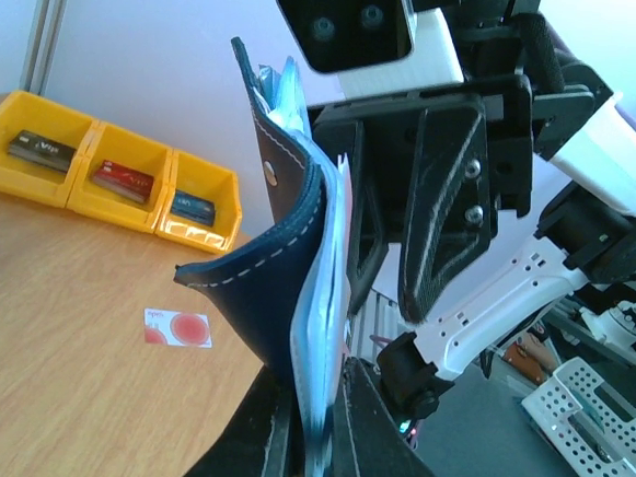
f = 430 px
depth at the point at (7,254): 49.7 cm
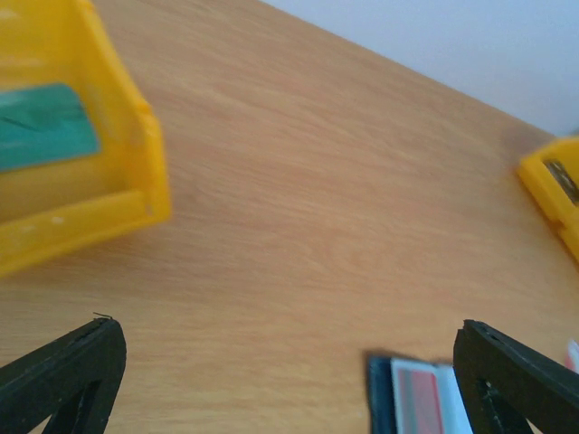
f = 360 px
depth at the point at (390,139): 47.6 cm
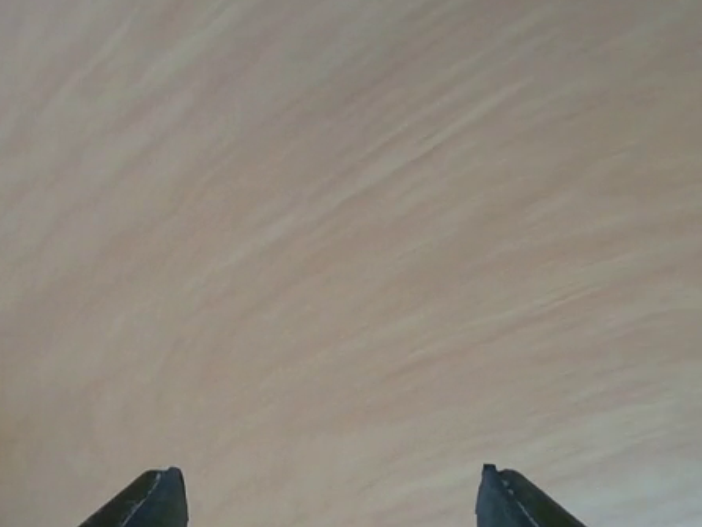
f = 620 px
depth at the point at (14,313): 38.1 cm
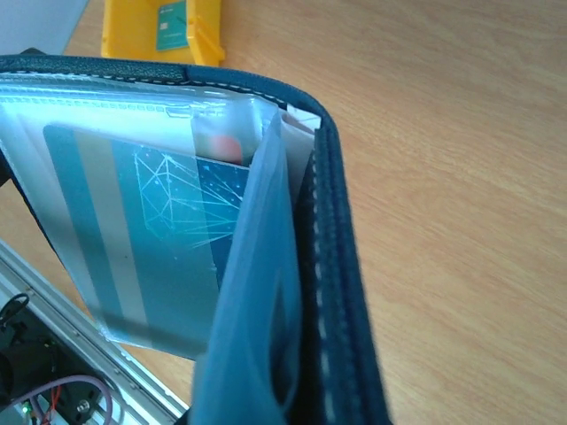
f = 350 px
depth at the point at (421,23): 36.8 cm
